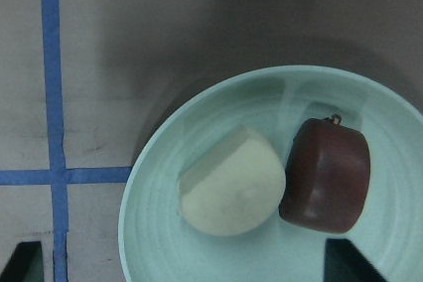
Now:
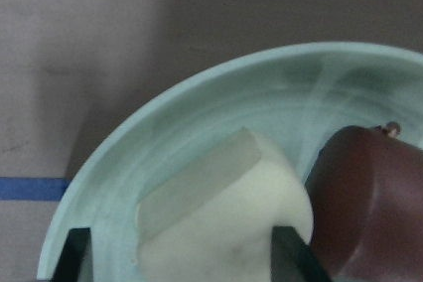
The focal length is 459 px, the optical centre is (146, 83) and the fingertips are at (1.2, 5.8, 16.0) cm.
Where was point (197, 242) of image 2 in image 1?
[215, 191]
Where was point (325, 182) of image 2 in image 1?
[296, 157]
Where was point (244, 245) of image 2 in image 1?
[244, 192]
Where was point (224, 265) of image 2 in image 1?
[233, 205]
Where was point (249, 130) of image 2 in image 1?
[244, 125]
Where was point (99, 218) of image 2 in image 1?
[154, 191]
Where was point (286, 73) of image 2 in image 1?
[263, 88]
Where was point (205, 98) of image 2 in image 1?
[213, 107]
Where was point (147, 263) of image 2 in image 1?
[186, 208]
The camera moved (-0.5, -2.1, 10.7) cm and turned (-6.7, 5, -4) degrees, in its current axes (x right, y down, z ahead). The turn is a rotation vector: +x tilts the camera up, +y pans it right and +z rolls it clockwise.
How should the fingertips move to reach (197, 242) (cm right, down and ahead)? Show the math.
In image 1: (215, 191)
Lens distortion: small
With the camera's turn undone = (215, 191) rotated by (6.7, -5, 4) degrees = (168, 138)
Disparity in y = 138 - 242 = -104 px
Pixels from centre = 138 - 83 = 55 px
Depth = (focal length × move down - pixels from centre × move ahead) / disparity = (459 × (-2.1) - 55 × 10.7) / (-104) = (-963.9 - 588.5) / (-104) = -1552.4 / (-104) = 14.9 cm
Right of the camera = (x - centre x) × depth / focal length = (197 - 146) × 14.9 / 459 = 1.7 cm
Down from the camera = (y - centre y) × depth / focal length = (242 - 83) × 14.9 / 459 = 5.2 cm
From the fingertips = (right, down, depth) - fingertips = (1.7, 5.2, 14.9) - (1.2, 5.8, 16.0) = (0.5, -0.6, -1.1) cm
If I closed now, would that point be between the fingertips? yes
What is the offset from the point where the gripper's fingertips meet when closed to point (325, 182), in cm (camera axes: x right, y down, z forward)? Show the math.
In image 1: (296, 157)
Lens distortion: small
With the camera's turn undone = (296, 157) rotated by (6.7, -5, 4) degrees = (248, 110)
Disparity in x = 248 - 325 = -77 px
Pixels from centre = 248 - 146 = 102 px
Depth = (focal length × move right - pixels from centre × move ahead) / disparity = (459 × (-0.5) - 102 × 10.7) / (-77) = (-229.5 - 1091.4) / (-77) = -1320.9 / (-77) = 17.2 cm
Right of the camera = (x - centre x) × depth / focal length = (325 - 146) × 17.2 / 459 = 6.7 cm
Down from the camera = (y - centre y) × depth / focal length = (182 - 83) × 17.2 / 459 = 3.7 cm
From the fingertips = (right, down, depth) - fingertips = (6.7, 3.7, 17.2) - (1.2, 5.8, 16.0) = (5.5, -2.1, 1.2) cm
If I closed now, would that point be between the fingertips? no
